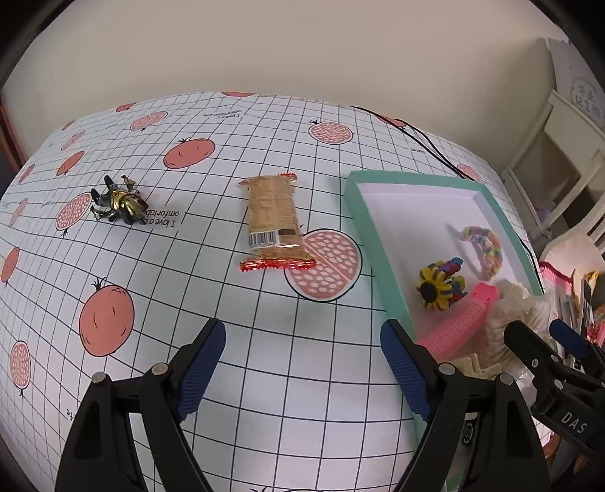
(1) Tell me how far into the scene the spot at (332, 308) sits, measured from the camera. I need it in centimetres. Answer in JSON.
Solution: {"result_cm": 17.0}
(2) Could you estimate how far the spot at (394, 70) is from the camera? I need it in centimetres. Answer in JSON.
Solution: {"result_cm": 30.0}
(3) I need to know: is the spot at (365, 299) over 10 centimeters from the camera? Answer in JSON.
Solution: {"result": true}
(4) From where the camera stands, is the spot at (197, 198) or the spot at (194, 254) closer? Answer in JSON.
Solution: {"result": "spot at (194, 254)"}
